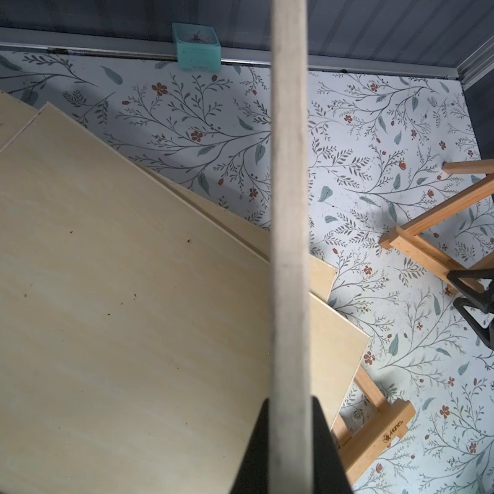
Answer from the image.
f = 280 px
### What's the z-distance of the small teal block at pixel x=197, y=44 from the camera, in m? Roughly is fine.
Depth: 0.38 metres.

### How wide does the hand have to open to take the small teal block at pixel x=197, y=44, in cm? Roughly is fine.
Probably around 6 centimetres.

